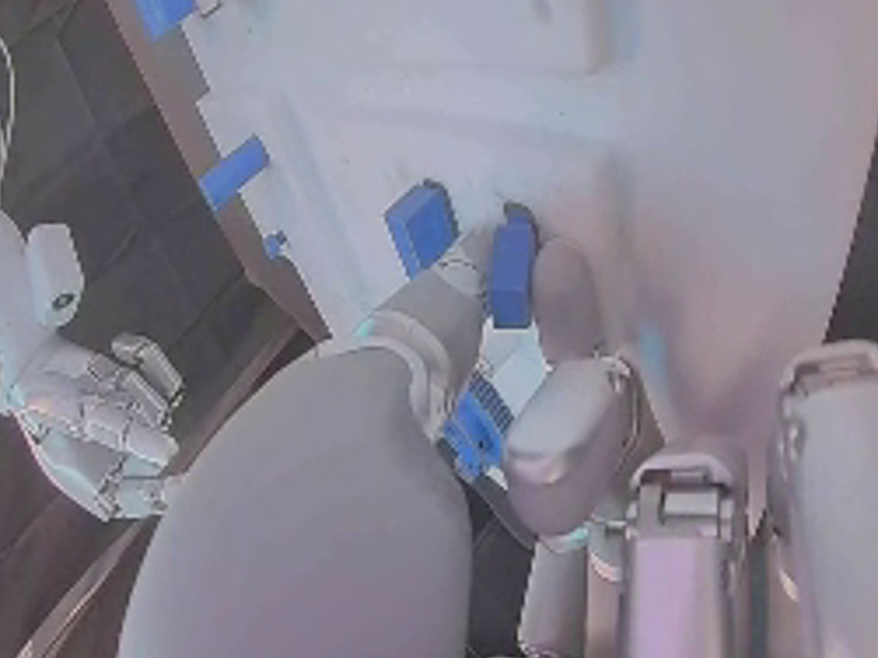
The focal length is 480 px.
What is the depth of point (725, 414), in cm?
12.5
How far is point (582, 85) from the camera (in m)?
0.096
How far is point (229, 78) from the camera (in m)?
0.232
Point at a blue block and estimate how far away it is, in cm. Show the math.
Location: (421, 225)
Endpoints: (392, 239), (454, 214)
Size in the image = sqrt((454 - 392)^2 + (239 - 214)^2) = 67 px
Real size ≈ 2.0 cm
Distance = focal length * real size / size in the image = 480 * 2.0 / 67 = 14.3 cm
